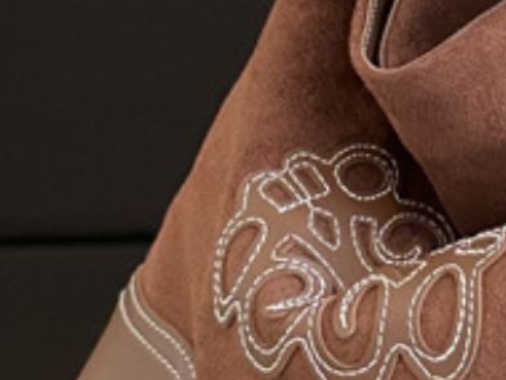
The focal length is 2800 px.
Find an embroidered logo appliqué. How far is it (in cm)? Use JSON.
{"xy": [350, 275], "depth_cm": 103.2}
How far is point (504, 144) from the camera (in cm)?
102.1
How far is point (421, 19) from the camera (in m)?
1.044
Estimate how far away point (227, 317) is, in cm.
104.1
